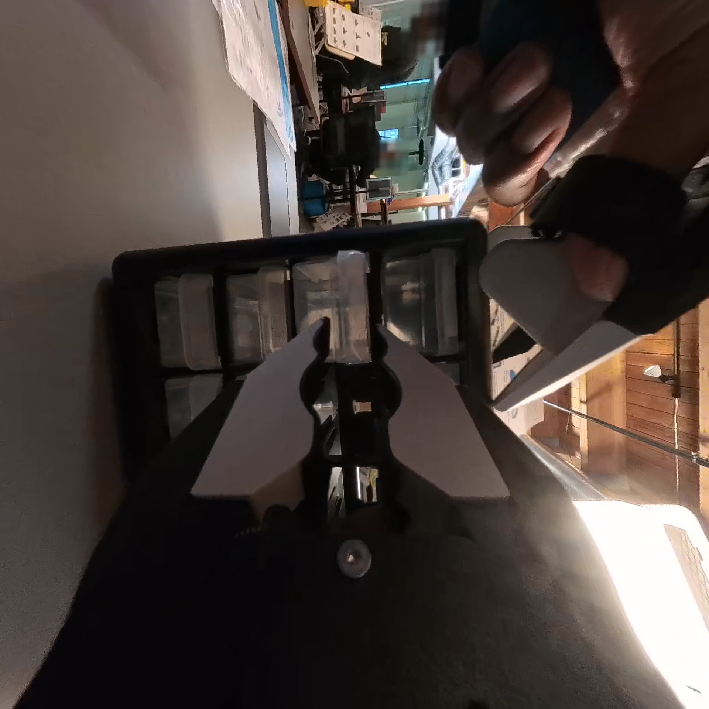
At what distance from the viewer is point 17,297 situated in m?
0.132

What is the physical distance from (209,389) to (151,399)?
0.119 feet

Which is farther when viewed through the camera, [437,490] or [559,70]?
[559,70]

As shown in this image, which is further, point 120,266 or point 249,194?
point 249,194

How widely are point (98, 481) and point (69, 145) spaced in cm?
18.1

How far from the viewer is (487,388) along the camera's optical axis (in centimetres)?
15.4

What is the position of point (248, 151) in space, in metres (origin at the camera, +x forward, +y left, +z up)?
(0.382, 0.136, 0.261)

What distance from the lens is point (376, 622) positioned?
44 millimetres

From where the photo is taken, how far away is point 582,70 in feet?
0.318

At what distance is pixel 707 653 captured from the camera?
0.304 meters

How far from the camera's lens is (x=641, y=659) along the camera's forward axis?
0.044 metres

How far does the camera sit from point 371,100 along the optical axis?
12.038 ft

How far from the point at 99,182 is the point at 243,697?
0.784 ft

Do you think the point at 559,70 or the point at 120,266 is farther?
the point at 120,266

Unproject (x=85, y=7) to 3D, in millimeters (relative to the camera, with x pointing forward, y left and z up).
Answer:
(170, 154, 199)

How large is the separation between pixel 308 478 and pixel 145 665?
38 mm

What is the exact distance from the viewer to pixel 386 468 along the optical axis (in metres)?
0.076

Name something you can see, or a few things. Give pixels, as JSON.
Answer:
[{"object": "clear drawer", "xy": [332, 307]}]
